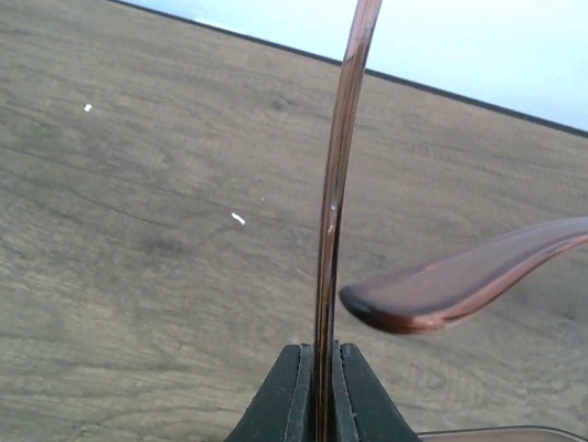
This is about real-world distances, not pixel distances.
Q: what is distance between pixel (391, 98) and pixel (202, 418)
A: 0.368 m
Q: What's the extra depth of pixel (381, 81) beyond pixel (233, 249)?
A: 0.143 m
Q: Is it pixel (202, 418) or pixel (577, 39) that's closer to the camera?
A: pixel (202, 418)
